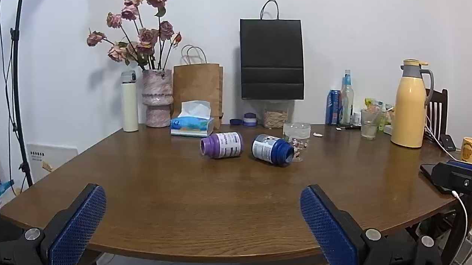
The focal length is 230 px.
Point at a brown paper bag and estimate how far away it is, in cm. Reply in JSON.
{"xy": [198, 87], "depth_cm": 93.1}
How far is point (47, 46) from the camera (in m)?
1.004
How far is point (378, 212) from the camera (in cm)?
27.5
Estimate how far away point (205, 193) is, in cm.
40.0
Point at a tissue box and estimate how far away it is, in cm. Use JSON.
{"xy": [192, 126], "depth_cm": 78.1}
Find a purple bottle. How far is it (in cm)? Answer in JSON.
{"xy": [222, 144], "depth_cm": 55.4}
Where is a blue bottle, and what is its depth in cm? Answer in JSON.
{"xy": [272, 150], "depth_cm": 50.5}
